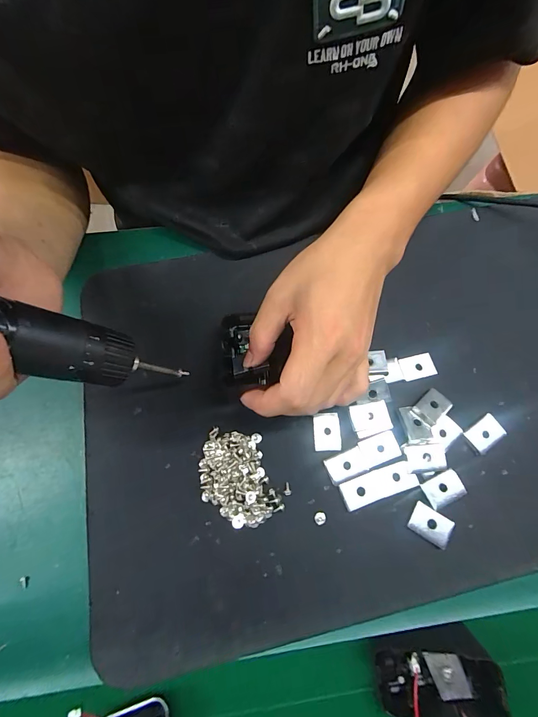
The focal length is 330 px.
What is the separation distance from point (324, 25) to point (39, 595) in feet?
1.227

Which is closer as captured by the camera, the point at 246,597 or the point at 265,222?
the point at 246,597

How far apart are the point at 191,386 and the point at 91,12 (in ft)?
0.718

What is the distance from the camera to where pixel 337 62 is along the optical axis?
18.3cm

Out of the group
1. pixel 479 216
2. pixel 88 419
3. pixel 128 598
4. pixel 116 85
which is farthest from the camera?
pixel 479 216

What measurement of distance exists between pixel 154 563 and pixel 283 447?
117mm

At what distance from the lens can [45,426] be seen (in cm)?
25.9

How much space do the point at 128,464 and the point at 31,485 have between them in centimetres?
7.2

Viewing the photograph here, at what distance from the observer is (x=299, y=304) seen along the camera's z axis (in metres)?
0.210

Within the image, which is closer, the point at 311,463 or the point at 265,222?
the point at 311,463

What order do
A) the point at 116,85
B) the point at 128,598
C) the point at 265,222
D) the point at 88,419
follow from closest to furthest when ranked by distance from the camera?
the point at 116,85
the point at 128,598
the point at 88,419
the point at 265,222

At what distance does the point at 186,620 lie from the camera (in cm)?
21.6

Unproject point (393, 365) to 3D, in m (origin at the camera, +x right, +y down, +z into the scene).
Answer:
(0.101, 0.006, 0.270)

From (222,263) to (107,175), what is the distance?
0.112 m

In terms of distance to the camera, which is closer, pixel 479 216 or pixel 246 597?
pixel 246 597

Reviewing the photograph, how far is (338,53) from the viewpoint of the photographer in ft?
0.588

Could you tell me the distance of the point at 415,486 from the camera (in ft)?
0.798

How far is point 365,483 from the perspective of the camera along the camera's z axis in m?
0.241

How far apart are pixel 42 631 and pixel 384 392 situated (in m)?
0.282

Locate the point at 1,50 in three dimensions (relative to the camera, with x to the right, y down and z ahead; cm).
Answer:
(-14.5, -16.7, 18.2)

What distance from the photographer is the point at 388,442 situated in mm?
251

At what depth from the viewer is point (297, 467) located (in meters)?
0.248

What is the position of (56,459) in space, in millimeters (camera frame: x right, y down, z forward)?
(-161, 76, 253)
